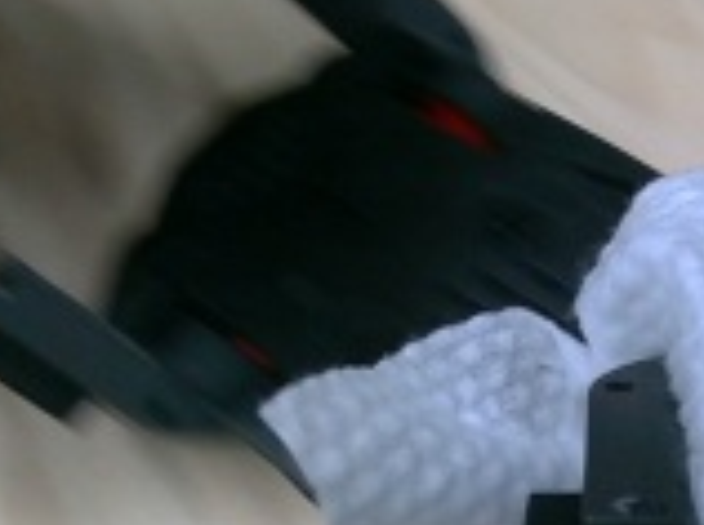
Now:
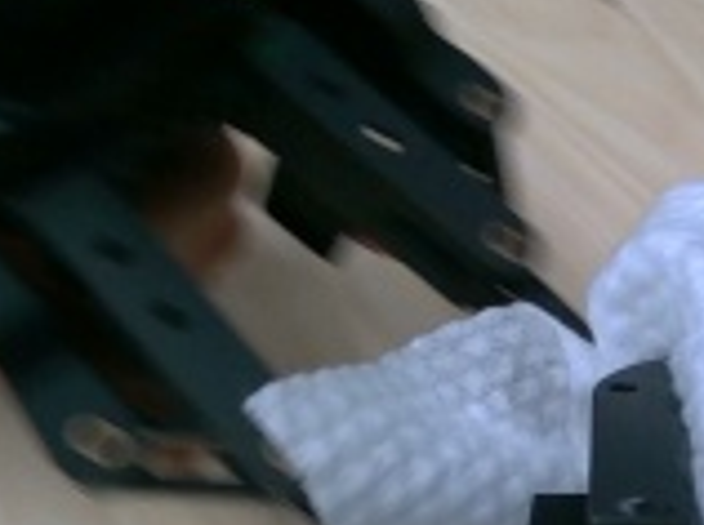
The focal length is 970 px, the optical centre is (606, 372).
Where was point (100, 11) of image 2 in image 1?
out of view
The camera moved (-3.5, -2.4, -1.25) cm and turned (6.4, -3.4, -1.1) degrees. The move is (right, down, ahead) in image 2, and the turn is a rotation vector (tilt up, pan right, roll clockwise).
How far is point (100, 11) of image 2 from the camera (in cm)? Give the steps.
Same point in image 1: out of view, so can't triangulate
Depth ≈ 12.0 cm
